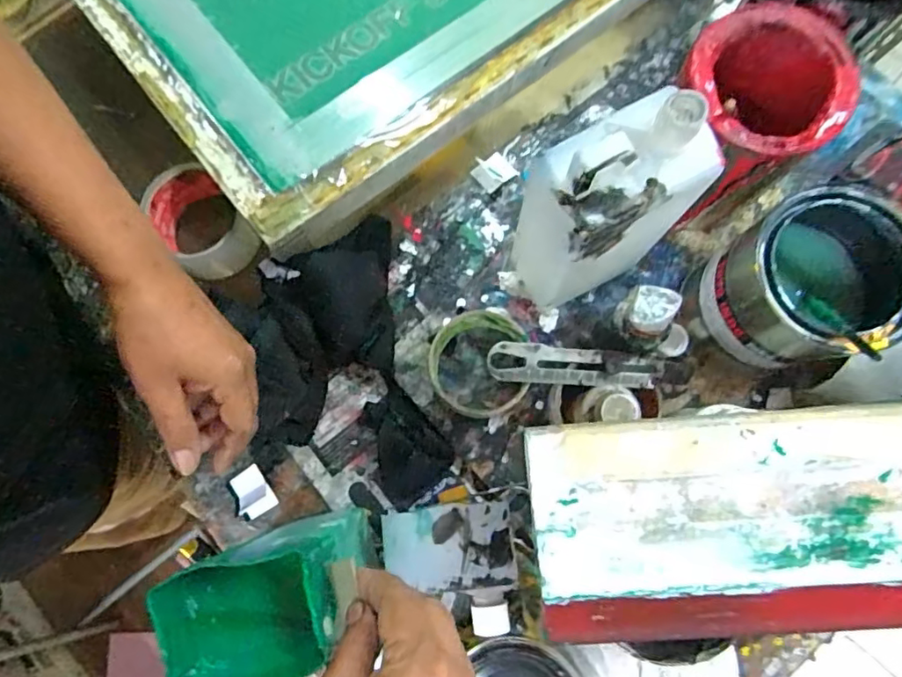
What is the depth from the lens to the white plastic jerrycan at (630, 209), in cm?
41.1
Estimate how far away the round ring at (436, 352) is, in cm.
47.7
